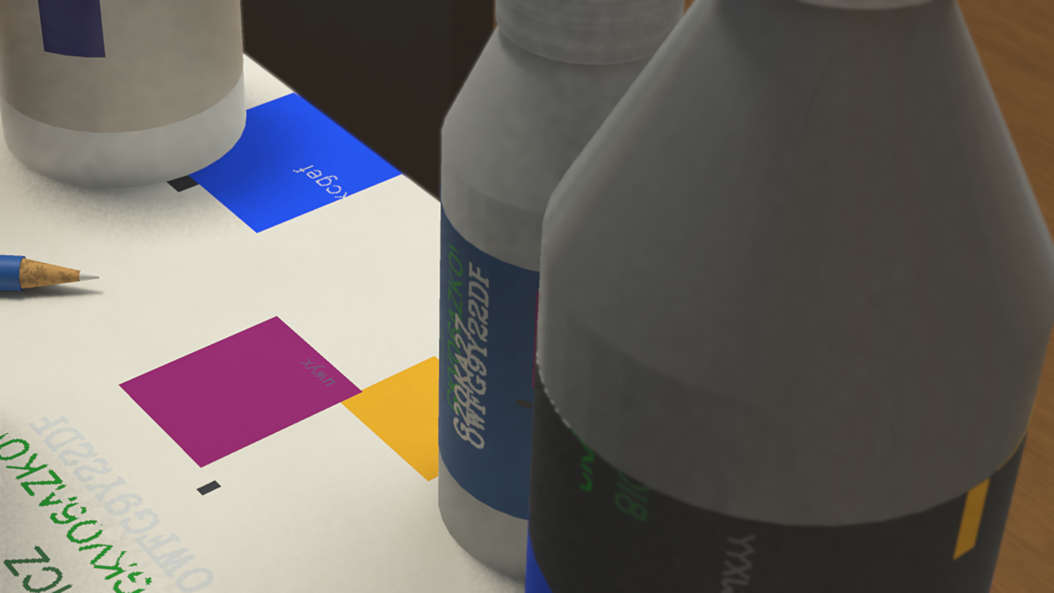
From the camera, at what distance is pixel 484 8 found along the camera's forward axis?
1361 mm

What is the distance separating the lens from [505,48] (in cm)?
32.3

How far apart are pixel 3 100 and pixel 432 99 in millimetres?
937

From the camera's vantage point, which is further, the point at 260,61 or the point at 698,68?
the point at 260,61

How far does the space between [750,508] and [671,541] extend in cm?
1.2

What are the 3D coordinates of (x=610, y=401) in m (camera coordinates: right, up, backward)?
(0.010, -0.012, -0.235)

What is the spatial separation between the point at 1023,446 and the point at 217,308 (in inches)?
8.79

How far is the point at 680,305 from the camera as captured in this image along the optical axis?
0.738ft

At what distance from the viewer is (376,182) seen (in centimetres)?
47.3

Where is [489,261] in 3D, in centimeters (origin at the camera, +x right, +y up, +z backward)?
(-0.6, 0.6, -33.3)

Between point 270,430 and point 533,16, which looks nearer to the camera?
point 533,16

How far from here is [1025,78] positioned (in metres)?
2.184

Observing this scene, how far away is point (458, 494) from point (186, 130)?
136 mm

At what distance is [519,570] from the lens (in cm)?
37.0

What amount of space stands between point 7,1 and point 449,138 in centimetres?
15.5

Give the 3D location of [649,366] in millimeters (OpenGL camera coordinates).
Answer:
(14, -8, -228)

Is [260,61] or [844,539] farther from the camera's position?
[260,61]

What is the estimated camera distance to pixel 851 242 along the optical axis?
219mm

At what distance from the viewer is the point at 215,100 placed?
46.8 cm

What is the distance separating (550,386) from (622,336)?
22mm

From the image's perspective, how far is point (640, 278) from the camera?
228 millimetres

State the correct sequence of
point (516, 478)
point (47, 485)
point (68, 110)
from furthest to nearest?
point (68, 110), point (47, 485), point (516, 478)

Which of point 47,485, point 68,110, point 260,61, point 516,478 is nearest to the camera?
point 516,478
